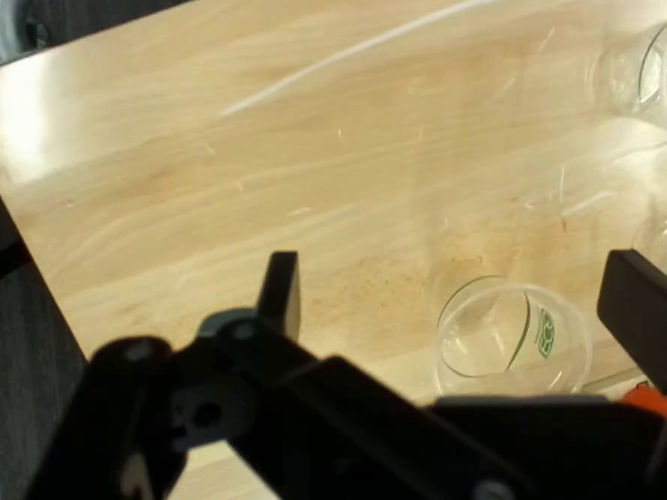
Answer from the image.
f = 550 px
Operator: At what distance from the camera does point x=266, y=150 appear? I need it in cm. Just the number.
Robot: 37.9
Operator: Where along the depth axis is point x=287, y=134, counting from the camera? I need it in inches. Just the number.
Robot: 14.8
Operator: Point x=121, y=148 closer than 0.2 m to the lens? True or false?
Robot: False
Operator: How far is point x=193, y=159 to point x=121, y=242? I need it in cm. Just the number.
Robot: 8.0
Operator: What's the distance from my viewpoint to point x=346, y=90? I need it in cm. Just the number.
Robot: 36.9
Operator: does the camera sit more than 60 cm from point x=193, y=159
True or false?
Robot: False
